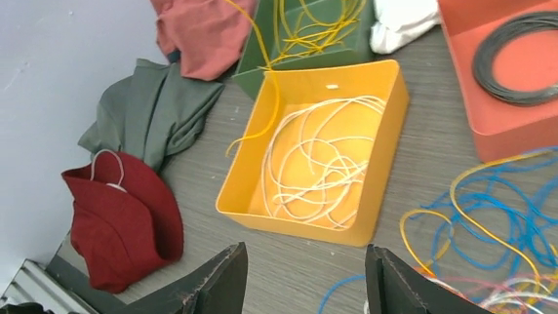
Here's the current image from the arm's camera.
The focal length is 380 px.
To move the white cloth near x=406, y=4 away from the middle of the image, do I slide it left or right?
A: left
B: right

B

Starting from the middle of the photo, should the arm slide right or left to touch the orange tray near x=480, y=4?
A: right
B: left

A

